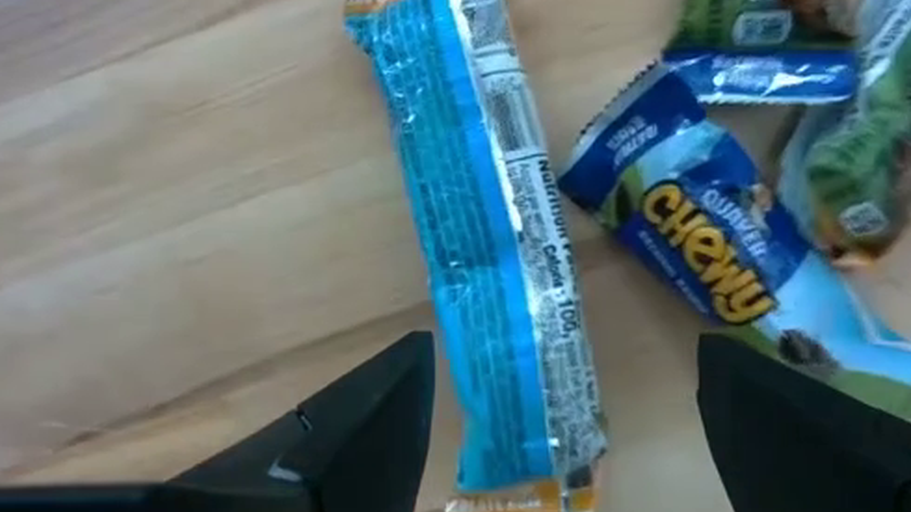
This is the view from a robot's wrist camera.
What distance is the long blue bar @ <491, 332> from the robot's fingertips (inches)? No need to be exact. About 1 in
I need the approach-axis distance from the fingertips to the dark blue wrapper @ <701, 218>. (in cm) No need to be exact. About 2 cm
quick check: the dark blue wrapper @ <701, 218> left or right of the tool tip Right
